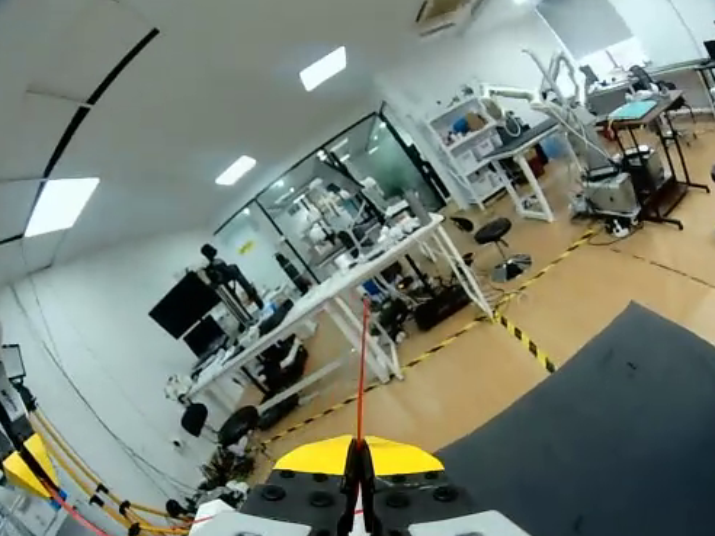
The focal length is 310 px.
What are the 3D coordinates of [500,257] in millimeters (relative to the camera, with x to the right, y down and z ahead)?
(1255, -116, 2498)

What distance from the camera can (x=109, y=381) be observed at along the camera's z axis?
1937mm

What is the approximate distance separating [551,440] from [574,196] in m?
2.595

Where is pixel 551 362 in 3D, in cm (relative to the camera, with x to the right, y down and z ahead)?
(92.9, 42.2, 119.9)

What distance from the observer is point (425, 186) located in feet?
19.037

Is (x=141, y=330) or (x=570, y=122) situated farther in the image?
(x=141, y=330)

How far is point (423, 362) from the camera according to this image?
190.6 centimetres

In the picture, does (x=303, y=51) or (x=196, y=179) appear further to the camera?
(x=196, y=179)

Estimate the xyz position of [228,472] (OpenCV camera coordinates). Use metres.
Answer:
(-1.109, 1.693, 1.997)

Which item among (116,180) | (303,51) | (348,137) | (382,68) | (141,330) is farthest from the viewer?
(348,137)

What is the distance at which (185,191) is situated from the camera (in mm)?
3593

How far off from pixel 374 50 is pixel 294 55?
1.302m

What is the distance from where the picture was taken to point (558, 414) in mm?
271

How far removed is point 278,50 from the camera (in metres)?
2.161

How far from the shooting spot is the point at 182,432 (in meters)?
2.318

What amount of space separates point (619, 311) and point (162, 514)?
3.190 metres

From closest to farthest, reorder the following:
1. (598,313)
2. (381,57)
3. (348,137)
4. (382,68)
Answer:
(598,313)
(381,57)
(382,68)
(348,137)

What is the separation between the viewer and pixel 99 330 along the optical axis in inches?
84.96

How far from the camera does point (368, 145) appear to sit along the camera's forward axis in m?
5.782

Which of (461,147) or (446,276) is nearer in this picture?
(446,276)

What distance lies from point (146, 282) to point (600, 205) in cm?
476.7

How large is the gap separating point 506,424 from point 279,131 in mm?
4554

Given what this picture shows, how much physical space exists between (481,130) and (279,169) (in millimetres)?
3714
